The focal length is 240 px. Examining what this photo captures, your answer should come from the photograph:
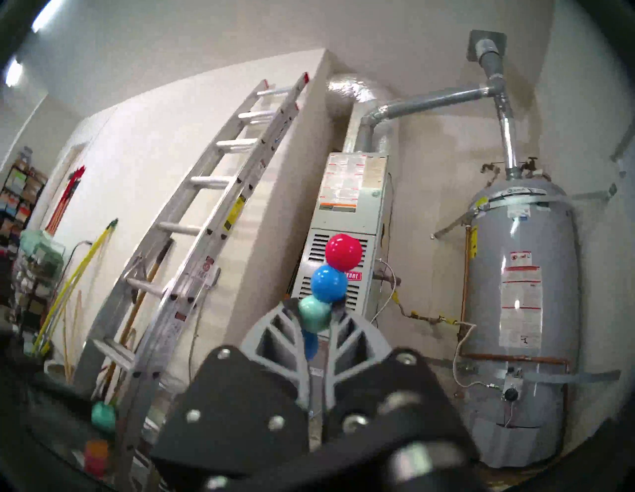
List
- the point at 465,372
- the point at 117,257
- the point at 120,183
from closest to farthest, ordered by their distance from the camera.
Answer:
the point at 465,372, the point at 117,257, the point at 120,183

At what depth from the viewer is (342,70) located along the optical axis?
6.686 feet

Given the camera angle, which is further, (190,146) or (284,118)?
(190,146)

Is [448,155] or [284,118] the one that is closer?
[284,118]

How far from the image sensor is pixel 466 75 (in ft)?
5.73

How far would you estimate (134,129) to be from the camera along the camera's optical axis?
2247 millimetres

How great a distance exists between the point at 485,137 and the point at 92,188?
151.42 inches

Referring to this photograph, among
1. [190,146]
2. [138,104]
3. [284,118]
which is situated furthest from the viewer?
[138,104]

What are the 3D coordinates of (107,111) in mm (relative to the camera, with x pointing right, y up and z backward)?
(-2968, 1856, -2854)

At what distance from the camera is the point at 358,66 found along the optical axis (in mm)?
1972

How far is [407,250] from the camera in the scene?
1.81 metres

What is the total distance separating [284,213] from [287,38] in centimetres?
158.2

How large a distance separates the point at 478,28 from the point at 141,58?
3.25 metres

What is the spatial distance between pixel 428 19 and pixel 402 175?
1226mm

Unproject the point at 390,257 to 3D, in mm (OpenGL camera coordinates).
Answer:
(591, -125, -1832)

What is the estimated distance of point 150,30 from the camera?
1808 mm

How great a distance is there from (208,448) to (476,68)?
2563 millimetres

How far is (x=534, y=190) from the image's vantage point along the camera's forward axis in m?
1.10

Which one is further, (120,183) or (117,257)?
(120,183)

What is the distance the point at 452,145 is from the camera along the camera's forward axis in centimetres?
203.1

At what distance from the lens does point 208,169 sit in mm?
1399

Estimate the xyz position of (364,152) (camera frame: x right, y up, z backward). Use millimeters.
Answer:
(286, 497, -1337)

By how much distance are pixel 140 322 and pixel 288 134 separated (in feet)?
4.89
